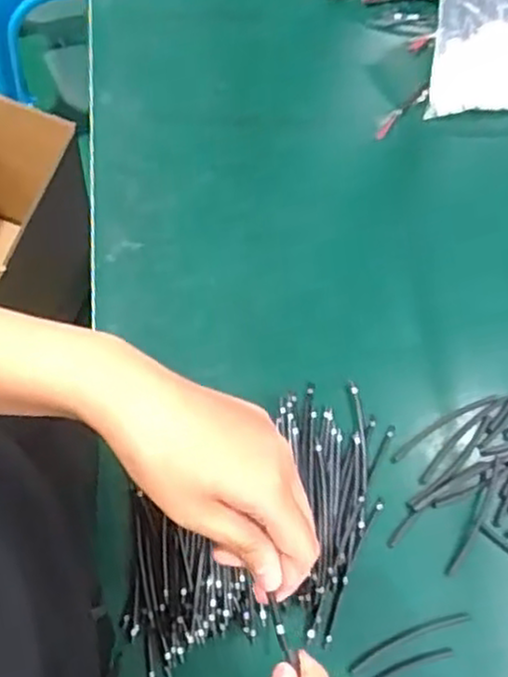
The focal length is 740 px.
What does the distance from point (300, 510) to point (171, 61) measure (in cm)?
59.9

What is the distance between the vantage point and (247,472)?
1.137 ft

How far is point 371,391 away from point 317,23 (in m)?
0.42

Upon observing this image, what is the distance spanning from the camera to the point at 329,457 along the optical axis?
2.219 feet

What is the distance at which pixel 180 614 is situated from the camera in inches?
23.27

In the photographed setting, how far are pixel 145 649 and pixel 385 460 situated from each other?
0.27 meters

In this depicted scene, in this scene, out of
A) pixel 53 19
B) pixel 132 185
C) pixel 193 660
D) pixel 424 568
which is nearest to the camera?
pixel 193 660

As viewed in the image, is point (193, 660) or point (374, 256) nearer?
point (193, 660)

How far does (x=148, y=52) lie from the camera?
814 mm

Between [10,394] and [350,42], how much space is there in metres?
0.65

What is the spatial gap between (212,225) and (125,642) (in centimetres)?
39.8

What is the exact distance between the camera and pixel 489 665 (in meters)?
0.64

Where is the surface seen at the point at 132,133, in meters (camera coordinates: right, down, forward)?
(-0.127, -0.211, 0.781)

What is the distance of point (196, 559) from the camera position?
23.32 inches

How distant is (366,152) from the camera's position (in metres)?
0.79

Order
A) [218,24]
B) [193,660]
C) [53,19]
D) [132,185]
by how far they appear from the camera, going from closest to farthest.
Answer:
[193,660] < [132,185] < [218,24] < [53,19]

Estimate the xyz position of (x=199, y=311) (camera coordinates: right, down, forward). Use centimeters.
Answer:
(-5.3, -2.4, 71.4)

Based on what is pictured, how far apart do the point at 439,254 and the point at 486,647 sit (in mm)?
366

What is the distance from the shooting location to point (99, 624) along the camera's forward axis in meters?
0.43

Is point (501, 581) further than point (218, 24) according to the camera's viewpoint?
No

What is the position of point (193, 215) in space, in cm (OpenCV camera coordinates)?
(-6.1, -12.0, 74.5)

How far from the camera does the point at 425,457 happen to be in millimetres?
689

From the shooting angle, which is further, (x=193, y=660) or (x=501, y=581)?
(x=501, y=581)
